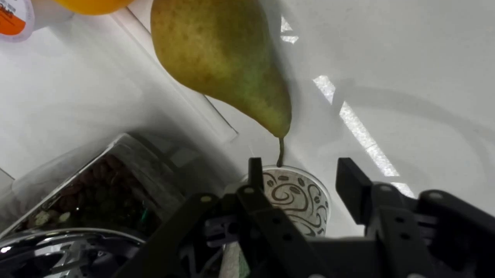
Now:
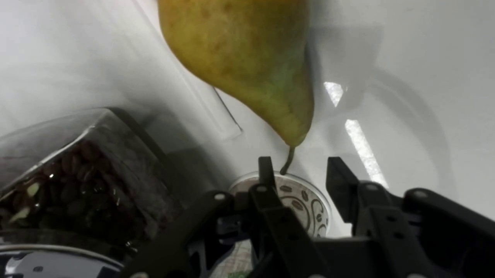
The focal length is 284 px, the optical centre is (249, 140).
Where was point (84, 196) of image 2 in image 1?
[113, 197]
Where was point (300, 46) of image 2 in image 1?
[264, 51]
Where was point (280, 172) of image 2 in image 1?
[277, 165]
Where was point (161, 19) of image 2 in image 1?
[155, 48]
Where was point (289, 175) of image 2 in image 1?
[285, 167]
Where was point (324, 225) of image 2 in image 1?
[323, 207]
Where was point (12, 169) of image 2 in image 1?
[56, 182]
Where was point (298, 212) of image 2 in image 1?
[296, 196]
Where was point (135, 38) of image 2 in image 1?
[139, 70]
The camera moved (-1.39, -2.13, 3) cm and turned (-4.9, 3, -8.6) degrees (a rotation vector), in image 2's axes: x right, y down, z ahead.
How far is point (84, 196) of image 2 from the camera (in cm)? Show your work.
Match in image 1: (113, 197)
Lens distortion: small
With the camera's turn undone = (113, 197) rotated by (4.9, -3, 8.6) degrees = (90, 151)
Disparity in y = 151 - 196 = -45 px
Pixels from centre = 151 - 140 = 11 px
Depth = (focal length × move down - pixels from centre × move ahead) / disparity = (284 × (-2.13) - 11 × 3) / (-45) = (-604.92 - 33) / (-45) = -637.92 / (-45) = 14.2 cm
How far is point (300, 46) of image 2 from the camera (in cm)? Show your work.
Match in image 1: (264, 51)
Lens distortion: small
With the camera's turn undone = (264, 51) rotated by (4.9, -3, 8.6) degrees = (265, 26)
Disparity in x = 265 - 300 = -35 px
Pixels from centre = 265 - 249 = 16 px
Depth = (focal length × move right - pixels from centre × move ahead) / disparity = (284 × (-1.39) - 16 × 3) / (-35) = (-394.76 - 48) / (-35) = -442.76 / (-35) = 12.7 cm
